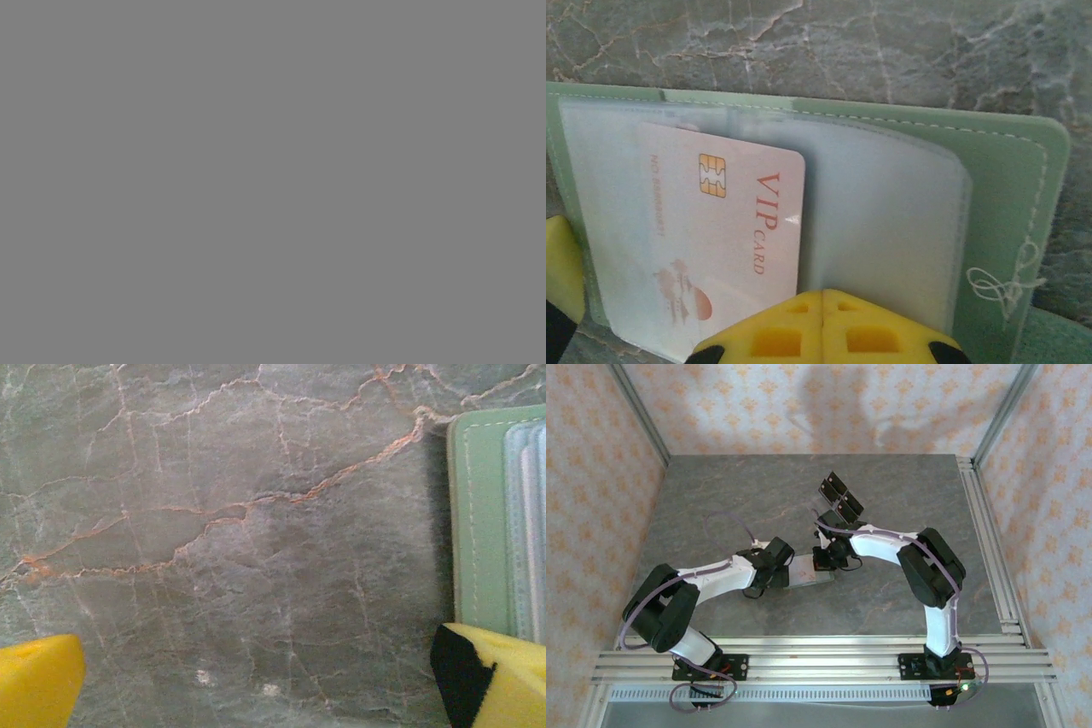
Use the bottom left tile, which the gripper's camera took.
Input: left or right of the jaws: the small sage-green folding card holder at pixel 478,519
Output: Right, no doubt.
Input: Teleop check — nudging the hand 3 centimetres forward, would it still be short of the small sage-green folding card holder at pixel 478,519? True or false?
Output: false
